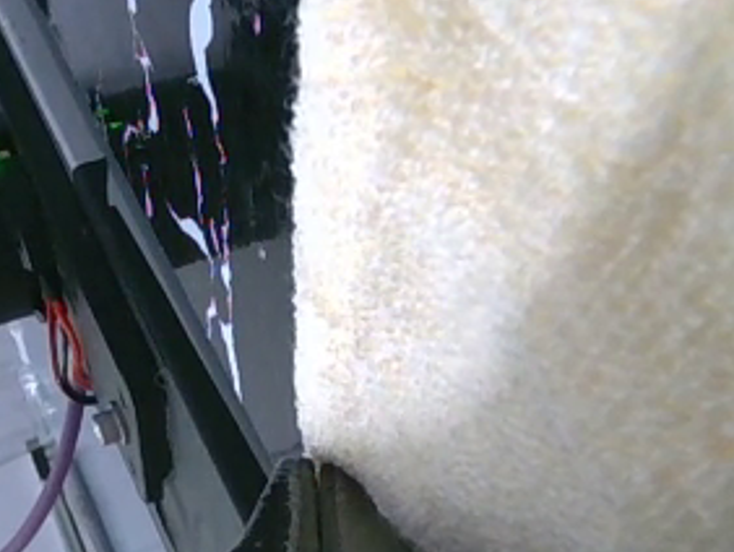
1. How far does the camera sit from the spot at <337, 48>, in cm?
10.7
2. Need depth of the spot at <74, 188> from the camera. Report lengths in cm.
29.0
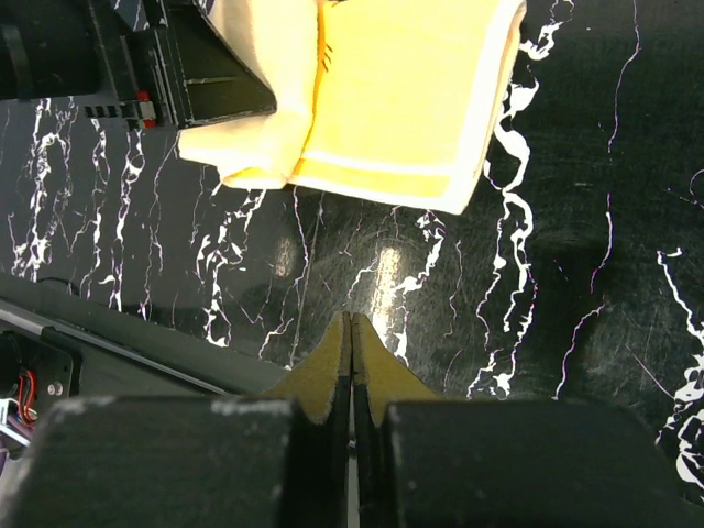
3. How far does the camera sit from the spot at <141, 381>, in cm?
37.8
4. Need depth of the spot at <98, 470> from the camera. Report lengths in cm.
3.1
